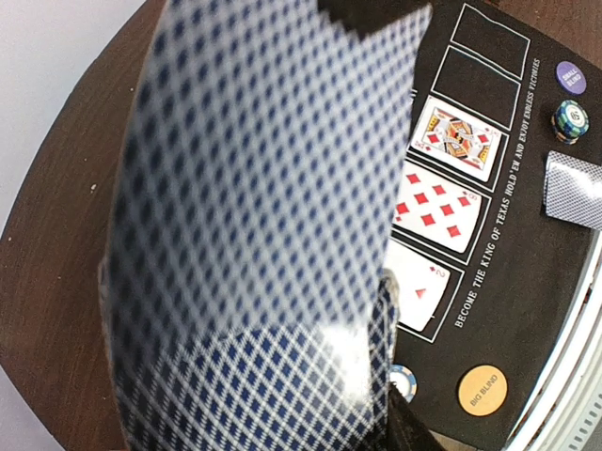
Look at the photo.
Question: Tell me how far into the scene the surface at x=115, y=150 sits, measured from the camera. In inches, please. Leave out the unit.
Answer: 13.1

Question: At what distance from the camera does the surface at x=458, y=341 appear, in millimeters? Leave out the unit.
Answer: 254

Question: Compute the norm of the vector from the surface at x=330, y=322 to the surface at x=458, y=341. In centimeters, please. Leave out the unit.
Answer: 24.4

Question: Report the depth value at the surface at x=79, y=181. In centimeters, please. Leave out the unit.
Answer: 33.3

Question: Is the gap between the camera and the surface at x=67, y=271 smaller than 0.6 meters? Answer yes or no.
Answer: Yes

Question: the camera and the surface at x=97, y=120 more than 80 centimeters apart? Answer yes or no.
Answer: No

